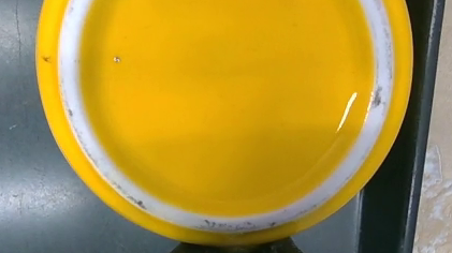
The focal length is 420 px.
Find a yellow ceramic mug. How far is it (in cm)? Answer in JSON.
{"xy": [226, 48], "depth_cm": 8.8}
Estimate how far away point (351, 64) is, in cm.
9.0
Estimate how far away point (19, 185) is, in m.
0.18
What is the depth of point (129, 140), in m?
0.09
